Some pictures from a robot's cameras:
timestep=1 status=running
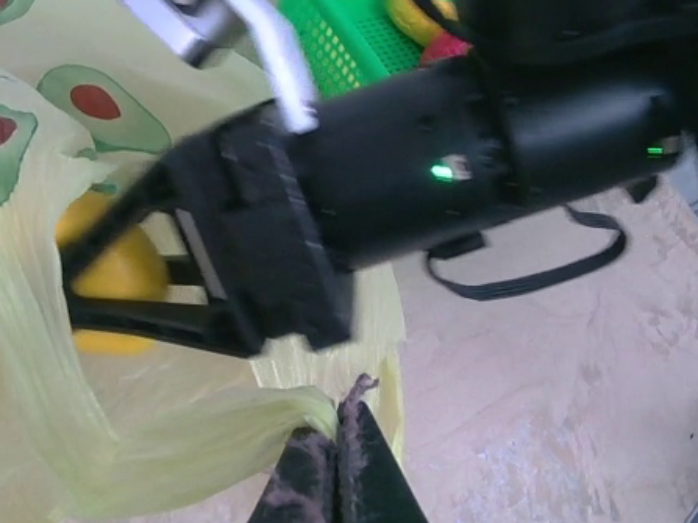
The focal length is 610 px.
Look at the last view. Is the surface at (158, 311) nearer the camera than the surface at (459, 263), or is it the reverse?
surface at (158, 311)

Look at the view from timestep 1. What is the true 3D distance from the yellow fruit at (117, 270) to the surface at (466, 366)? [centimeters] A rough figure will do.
29

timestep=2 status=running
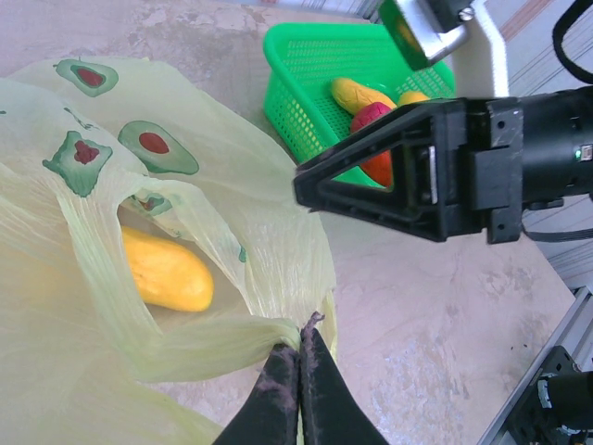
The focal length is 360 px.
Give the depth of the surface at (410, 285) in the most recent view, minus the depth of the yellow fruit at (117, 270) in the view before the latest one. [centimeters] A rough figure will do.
27

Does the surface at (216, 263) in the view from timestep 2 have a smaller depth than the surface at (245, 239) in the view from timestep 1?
No

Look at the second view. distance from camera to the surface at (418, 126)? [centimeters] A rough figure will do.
17

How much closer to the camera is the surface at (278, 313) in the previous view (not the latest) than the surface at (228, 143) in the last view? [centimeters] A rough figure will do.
18

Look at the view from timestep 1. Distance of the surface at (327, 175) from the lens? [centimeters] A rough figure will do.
17

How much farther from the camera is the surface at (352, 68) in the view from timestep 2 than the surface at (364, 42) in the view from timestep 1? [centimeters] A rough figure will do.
20

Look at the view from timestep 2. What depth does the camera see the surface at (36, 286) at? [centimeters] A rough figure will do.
27

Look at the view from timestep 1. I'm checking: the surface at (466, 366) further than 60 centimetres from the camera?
No

